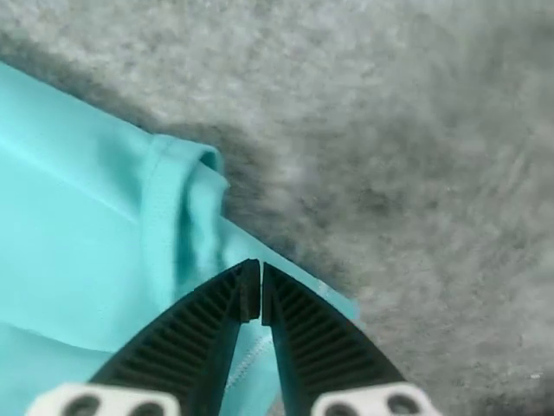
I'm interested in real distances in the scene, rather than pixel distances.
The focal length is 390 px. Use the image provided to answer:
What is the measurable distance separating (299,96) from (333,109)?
0.038 feet

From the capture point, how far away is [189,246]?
132 millimetres

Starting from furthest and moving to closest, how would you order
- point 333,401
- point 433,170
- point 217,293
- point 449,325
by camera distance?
point 449,325
point 433,170
point 217,293
point 333,401

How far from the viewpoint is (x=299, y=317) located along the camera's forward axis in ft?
0.34

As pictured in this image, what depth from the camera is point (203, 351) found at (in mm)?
91

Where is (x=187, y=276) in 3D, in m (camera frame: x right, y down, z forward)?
(-0.034, 0.024, 0.136)

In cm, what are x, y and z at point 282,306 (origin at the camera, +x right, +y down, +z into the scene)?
(-0.1, 2.7, 10.9)

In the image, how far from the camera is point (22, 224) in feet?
0.46

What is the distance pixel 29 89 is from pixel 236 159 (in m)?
0.07

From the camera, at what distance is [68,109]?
4.86 inches

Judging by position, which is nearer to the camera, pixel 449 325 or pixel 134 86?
pixel 134 86

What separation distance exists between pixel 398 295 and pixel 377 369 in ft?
0.24

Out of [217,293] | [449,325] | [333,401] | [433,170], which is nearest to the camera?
[333,401]

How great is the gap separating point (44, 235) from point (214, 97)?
0.08 meters

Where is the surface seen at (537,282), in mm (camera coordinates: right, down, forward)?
(97, 28, 151)

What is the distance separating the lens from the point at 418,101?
12.5cm

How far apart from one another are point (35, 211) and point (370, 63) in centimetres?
12.3

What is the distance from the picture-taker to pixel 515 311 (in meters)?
0.16

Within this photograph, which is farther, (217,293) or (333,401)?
(217,293)

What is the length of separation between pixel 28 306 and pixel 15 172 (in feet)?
0.17

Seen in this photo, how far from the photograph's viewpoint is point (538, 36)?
116 millimetres

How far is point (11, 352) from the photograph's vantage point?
15.0 centimetres
